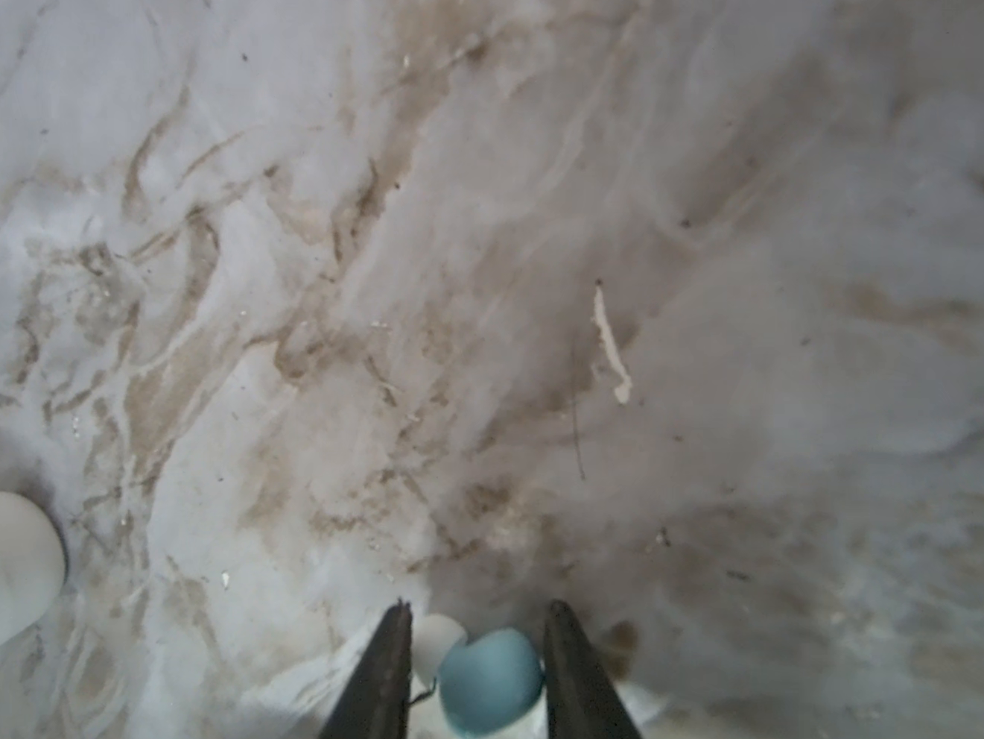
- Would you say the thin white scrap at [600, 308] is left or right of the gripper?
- Right
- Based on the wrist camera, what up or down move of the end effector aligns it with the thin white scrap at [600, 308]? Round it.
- Up: 6 cm
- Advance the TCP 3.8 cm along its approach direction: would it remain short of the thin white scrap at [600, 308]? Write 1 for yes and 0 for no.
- 0
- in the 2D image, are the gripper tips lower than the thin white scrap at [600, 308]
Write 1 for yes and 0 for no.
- 1
